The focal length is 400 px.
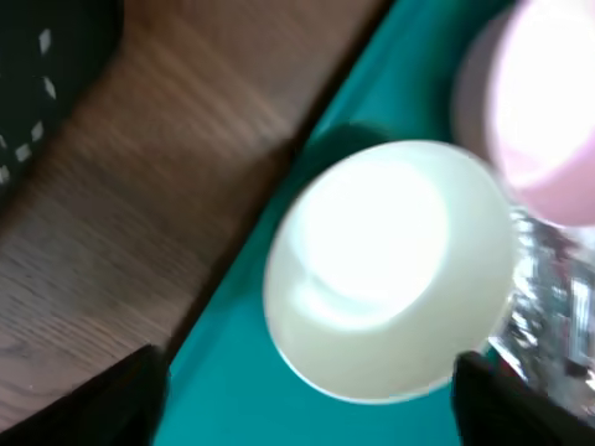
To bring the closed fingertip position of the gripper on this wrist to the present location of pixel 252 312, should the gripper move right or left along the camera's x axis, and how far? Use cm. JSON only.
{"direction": "left", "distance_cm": 2.6}

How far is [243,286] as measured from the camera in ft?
0.678

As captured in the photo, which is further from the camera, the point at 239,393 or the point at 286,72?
the point at 239,393

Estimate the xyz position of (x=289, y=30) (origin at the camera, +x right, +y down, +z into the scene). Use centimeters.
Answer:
(-0.4, -8.8, 18.3)

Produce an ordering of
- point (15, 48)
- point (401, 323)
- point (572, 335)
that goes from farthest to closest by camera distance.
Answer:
point (401, 323) > point (572, 335) > point (15, 48)

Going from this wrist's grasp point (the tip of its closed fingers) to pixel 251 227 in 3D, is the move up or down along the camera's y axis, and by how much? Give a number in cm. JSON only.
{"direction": "up", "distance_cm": 3.2}

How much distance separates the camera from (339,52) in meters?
0.190

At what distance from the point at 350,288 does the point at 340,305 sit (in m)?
0.011

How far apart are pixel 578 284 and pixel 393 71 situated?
130 millimetres

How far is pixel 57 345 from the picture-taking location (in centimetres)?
19.7

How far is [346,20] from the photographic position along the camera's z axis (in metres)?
0.187

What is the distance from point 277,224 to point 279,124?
1.89 inches

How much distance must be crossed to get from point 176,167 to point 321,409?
0.162 meters

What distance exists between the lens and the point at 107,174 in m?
0.182

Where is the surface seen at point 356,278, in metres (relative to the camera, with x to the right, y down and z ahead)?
(0.032, 0.030, 0.215)

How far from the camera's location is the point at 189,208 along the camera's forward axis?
0.636 feet

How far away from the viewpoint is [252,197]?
19.9cm

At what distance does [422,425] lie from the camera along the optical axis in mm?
260

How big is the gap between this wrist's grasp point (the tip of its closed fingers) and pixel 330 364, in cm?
10.3

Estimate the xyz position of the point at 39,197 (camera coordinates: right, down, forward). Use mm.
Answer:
(-112, -11, 178)

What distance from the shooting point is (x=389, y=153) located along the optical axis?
168 millimetres

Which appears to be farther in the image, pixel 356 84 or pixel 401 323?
pixel 401 323

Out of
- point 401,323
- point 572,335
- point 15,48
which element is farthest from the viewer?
point 401,323

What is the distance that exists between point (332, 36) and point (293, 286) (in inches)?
4.78

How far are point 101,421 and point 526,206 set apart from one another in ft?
0.584

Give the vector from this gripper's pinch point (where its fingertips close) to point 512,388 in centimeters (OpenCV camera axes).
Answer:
(3.9, -0.2, -1.9)

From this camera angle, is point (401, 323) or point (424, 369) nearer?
point (424, 369)
